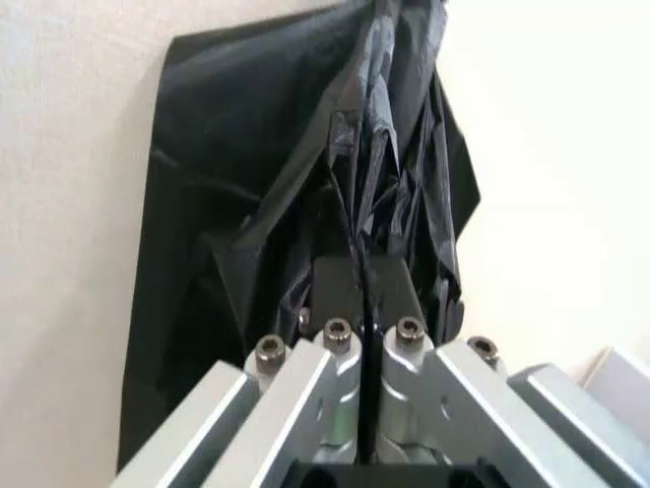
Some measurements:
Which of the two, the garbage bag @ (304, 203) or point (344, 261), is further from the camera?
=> the garbage bag @ (304, 203)
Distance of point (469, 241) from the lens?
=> about 40.4 centimeters
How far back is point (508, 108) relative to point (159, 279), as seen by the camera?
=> about 12.8 centimeters
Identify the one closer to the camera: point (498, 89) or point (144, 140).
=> point (144, 140)
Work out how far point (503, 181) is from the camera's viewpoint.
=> about 38.6 centimeters
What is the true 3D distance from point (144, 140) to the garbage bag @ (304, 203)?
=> about 13.5 centimeters
